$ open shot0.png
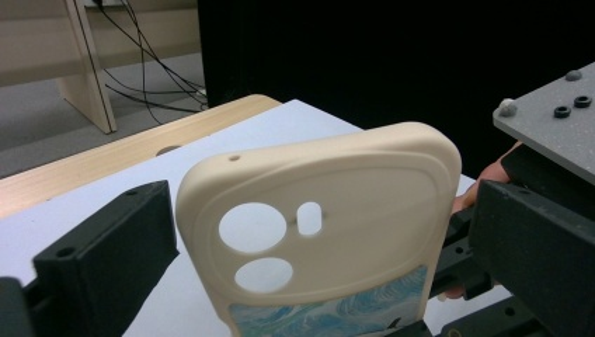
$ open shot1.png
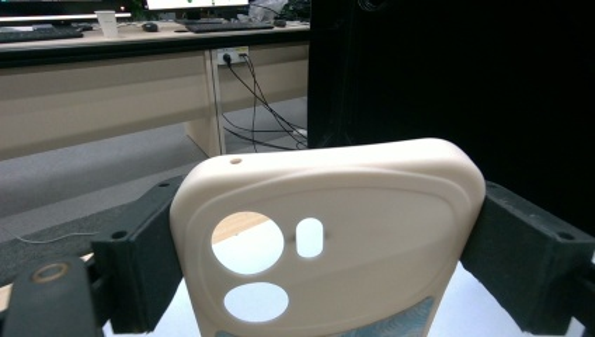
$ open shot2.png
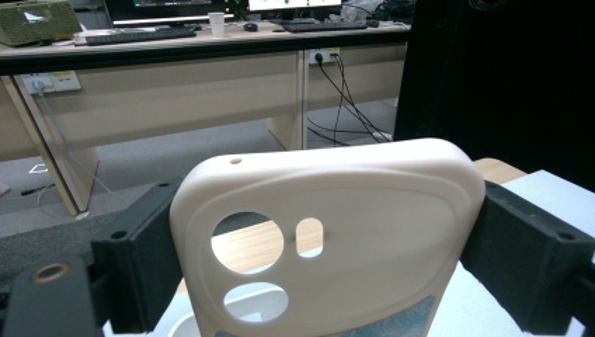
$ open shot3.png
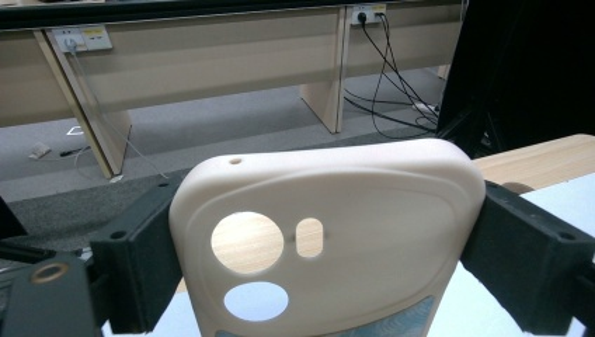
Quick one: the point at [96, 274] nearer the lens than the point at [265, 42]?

Yes

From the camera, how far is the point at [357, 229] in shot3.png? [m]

About 0.079 m from the camera.

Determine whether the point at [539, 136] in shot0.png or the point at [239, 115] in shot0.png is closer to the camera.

Looks like the point at [539, 136] in shot0.png.

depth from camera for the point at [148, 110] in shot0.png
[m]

It's 1.803 m away.

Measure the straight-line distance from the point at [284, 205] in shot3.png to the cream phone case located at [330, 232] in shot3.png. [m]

My estimate is 0.015 m.

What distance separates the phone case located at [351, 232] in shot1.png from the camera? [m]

About 0.080 m from the camera.

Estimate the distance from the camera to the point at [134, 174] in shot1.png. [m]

Somewhere near 1.769 m.

